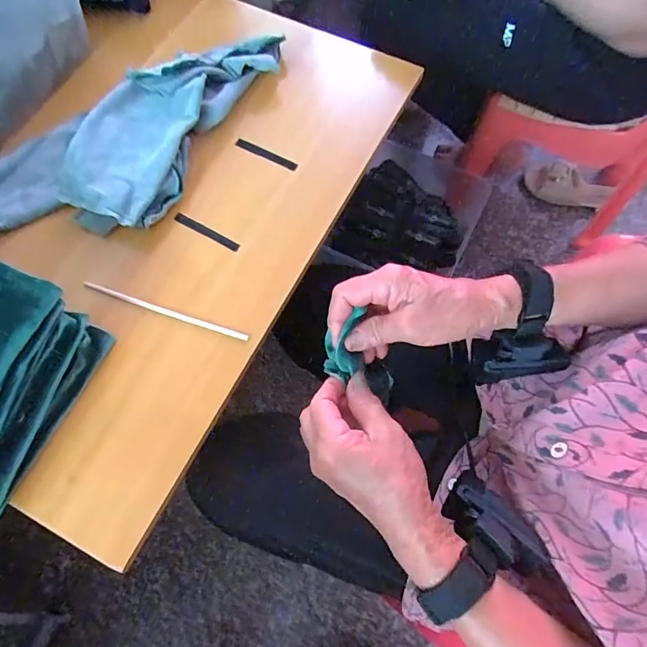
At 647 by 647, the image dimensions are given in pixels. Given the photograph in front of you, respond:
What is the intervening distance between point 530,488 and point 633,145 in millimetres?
655

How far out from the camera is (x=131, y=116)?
463 mm

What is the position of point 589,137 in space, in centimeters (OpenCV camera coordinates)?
(43.1, -30.1, 72.5)

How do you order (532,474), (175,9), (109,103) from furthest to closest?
(175,9)
(109,103)
(532,474)

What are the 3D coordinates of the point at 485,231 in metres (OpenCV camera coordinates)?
(0.373, -0.211, 1.031)

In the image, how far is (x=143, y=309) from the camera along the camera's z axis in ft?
1.377

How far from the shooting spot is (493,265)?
3.291 feet

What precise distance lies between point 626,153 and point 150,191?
753mm

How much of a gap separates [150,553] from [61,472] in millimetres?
486

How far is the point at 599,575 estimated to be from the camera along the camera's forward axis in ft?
0.903

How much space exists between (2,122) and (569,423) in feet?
2.006

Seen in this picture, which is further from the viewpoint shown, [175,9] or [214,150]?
[175,9]

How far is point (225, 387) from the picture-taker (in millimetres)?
409

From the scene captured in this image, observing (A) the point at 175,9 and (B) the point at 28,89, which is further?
(A) the point at 175,9

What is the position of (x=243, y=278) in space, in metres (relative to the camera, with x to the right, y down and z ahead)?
(-0.078, -0.044, 0.435)

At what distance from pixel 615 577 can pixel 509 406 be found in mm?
164

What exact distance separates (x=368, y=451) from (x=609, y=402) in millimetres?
169

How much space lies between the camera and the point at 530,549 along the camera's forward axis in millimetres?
316

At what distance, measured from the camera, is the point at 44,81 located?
0.497 m

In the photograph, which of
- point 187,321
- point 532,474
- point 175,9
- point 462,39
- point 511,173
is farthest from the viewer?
point 511,173

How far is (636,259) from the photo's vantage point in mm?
361

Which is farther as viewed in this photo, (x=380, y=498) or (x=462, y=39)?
(x=462, y=39)

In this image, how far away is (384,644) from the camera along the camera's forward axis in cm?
73.5
